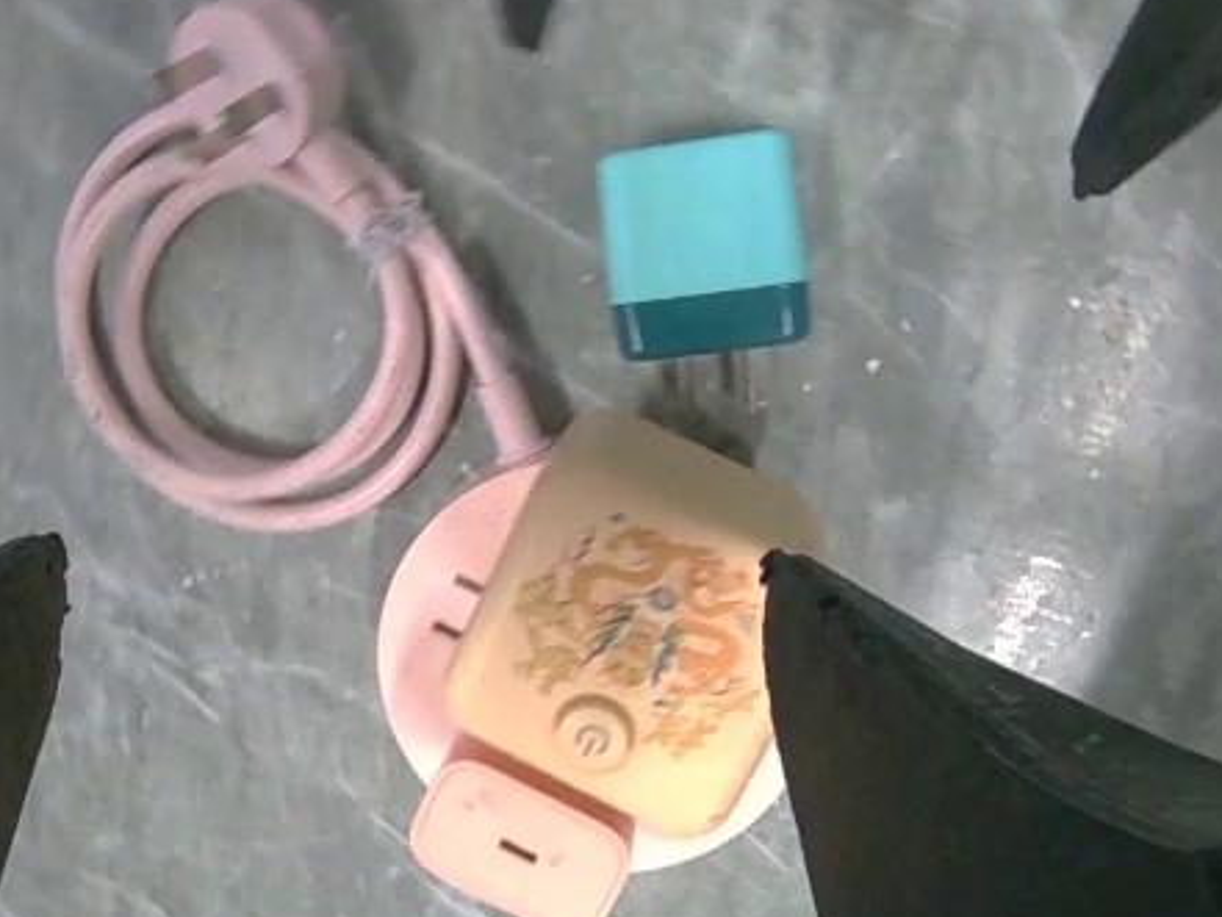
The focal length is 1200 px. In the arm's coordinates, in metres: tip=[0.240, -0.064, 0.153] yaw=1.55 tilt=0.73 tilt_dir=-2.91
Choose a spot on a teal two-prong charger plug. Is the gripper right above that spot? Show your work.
Teal two-prong charger plug: at (702, 236)
Where the gripper would land: (567, 397)
Gap right in the image ~ 0.031 m
Gap up in the image ~ 0.040 m
Image right, in the arm's axes = (cos(yaw), sin(yaw)) = (cos(1.55), sin(1.55)) = (0.021, 1.000)
Image up, in the arm's axes = (-sin(yaw), cos(yaw)) = (-1.000, 0.021)
Move = gap right * image right + gap up * image up = 0.031 * (0.021, 1.000) + 0.040 * (-1.000, 0.021) = (-0.039, 0.032) m
New position = tip + move = (0.240, -0.064) + (-0.039, 0.032) = (0.201, -0.032) m
Length of the move = sqrt((-0.039)**2 + 0.032**2) = 0.050 m
Lined up (within 0.02 m)? 0.050 >= 0.02, so no
